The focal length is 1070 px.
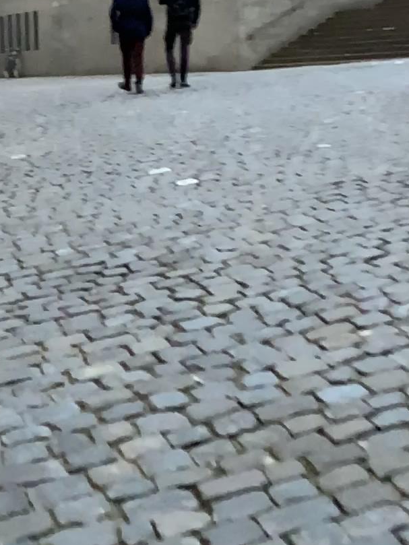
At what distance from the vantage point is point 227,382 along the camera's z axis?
3.48 m

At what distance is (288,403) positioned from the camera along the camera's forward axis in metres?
3.28

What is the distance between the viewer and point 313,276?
14.6ft

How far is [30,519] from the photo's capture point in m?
2.77

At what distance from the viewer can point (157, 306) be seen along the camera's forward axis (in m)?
4.29

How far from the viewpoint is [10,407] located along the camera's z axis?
3468mm
